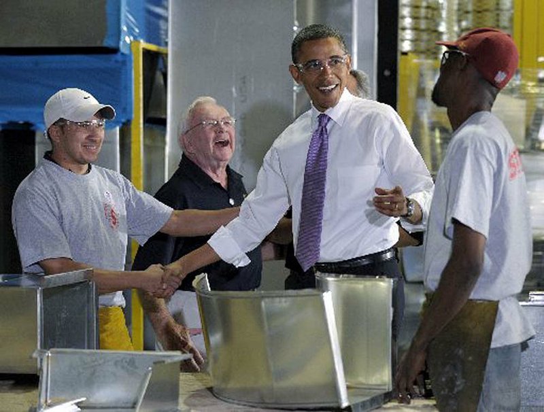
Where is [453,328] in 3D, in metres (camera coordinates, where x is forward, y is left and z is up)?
(2.53, -0.40, -0.27)

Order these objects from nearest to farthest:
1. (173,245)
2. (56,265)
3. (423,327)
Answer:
(423,327)
(56,265)
(173,245)

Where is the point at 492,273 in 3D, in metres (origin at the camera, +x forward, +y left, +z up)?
(2.50, -0.48, -0.15)

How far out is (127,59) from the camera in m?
4.93

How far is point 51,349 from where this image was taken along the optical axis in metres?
2.74

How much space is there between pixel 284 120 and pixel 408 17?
0.77 m

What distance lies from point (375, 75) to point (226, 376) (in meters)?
2.92

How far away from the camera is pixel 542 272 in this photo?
16.5 feet

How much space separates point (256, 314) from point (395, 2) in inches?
126

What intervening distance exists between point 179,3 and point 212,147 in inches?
48.4

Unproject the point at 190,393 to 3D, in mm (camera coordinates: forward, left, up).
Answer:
(2758, 196, -454)

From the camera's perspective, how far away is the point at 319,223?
139 inches

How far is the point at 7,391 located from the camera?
282 cm

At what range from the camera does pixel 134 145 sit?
5113 millimetres

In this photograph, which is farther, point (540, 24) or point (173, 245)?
point (540, 24)

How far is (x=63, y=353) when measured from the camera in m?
2.51

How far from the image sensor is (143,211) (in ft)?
13.1

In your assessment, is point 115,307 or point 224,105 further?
point 224,105

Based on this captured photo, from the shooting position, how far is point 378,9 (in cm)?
540

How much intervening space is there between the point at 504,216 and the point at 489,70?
0.34m

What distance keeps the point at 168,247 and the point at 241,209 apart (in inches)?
23.2

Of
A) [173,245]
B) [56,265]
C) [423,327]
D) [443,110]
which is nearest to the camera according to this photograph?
[423,327]
